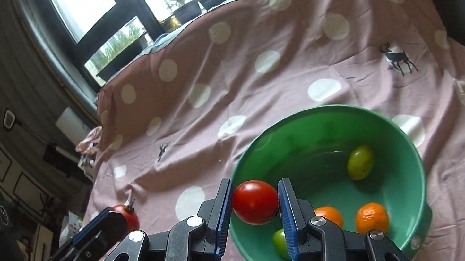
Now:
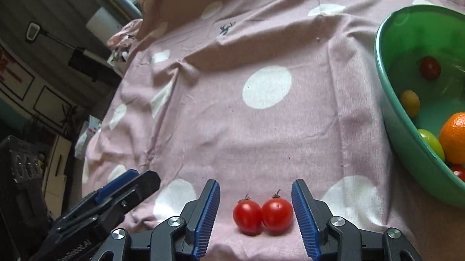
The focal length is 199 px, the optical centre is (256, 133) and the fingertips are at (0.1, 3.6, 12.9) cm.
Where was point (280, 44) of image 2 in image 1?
[196, 168]
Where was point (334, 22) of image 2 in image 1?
[230, 144]
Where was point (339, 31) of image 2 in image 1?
[232, 153]
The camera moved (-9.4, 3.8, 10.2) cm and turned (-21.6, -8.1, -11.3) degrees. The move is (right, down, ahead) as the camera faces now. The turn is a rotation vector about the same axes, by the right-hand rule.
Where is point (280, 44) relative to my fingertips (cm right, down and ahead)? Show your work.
Same point in image 1: (196, 168)
Lens distortion: too large to triangulate
Estimated depth ≈ 26.0 cm
Right of the camera ≈ 3.5 cm
Down from the camera ≈ -12.7 cm
Offset = (right, down, depth) − fingertips = (3.5, -12.7, 26.0) − (0.1, 3.6, 12.9) = (3.4, -16.3, 13.1) cm
Between the fingers? no
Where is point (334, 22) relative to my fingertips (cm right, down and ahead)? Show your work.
Same point in image 1: (230, 144)
Lens distortion: too large to triangulate
Estimated depth ≈ 22.0 cm
Right of the camera ≈ 10.5 cm
Down from the camera ≈ -14.9 cm
Offset = (right, down, depth) − fingertips = (10.5, -14.9, 22.0) − (0.1, 3.6, 12.9) = (10.4, -18.5, 9.1) cm
Between the fingers? no
